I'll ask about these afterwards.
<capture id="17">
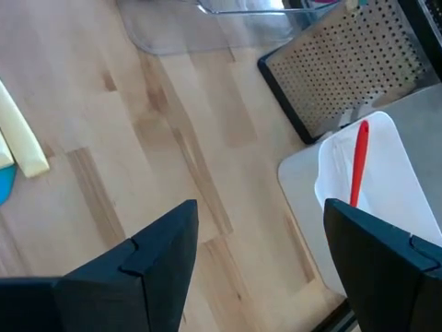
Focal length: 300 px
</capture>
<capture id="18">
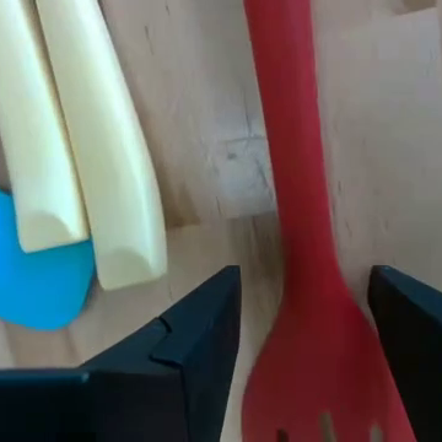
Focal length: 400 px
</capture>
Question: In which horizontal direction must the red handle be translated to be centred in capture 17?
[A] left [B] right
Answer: [A] left

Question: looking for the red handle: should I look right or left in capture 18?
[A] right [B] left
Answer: [A] right

